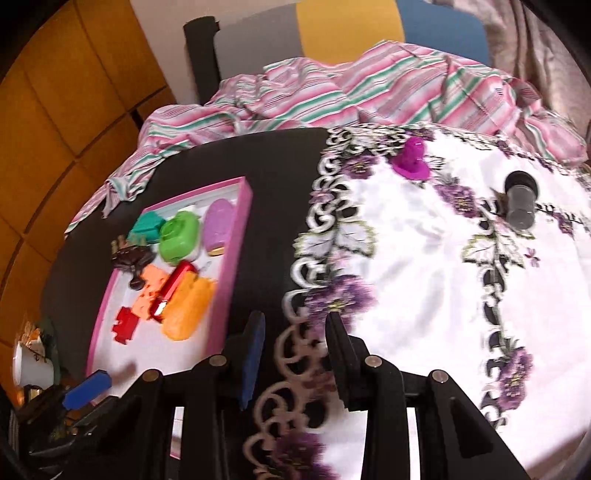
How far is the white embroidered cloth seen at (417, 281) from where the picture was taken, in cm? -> 17.3 centimeters
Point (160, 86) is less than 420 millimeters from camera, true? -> no
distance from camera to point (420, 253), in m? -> 0.186 meters
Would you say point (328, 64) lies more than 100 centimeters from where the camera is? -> no
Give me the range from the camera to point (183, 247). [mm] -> 217 millimeters
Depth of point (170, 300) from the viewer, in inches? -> 7.5 inches
